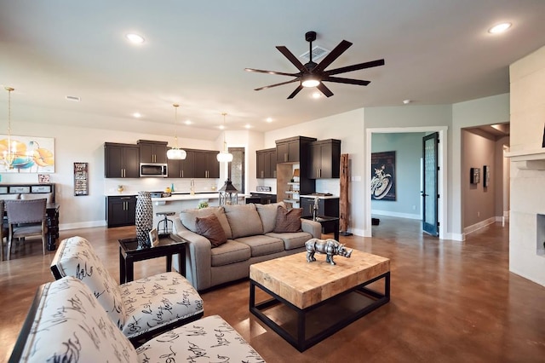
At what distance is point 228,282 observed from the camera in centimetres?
322

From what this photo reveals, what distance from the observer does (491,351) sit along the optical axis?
2.00m

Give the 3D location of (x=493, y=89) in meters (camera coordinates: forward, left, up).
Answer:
(4.55, -3.89, 1.63)

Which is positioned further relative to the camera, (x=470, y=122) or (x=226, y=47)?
(x=470, y=122)

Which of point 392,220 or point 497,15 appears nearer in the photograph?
point 497,15

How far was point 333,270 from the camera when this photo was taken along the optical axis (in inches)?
95.5

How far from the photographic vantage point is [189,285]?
2.11 metres

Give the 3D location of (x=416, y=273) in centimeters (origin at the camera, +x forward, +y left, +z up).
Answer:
(354, -198, -127)

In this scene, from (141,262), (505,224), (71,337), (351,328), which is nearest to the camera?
(71,337)

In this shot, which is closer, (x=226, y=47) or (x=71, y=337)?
(x=71, y=337)

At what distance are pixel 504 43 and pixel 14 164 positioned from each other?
9.50m

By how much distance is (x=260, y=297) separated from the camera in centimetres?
287

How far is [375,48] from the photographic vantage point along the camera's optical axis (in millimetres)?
3184

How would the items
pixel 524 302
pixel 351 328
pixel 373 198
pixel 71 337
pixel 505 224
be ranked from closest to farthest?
pixel 71 337
pixel 351 328
pixel 524 302
pixel 505 224
pixel 373 198

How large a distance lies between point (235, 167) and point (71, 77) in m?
5.05

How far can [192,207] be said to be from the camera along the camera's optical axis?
18.9 feet

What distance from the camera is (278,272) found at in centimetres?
239

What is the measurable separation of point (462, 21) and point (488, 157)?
596 cm

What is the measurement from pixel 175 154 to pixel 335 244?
15.4 ft

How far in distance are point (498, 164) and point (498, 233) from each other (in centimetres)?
269

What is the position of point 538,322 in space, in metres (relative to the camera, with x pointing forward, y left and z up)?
(2.39, -2.47, -1.31)

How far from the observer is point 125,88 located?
4555mm

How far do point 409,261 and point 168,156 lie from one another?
17.6 ft
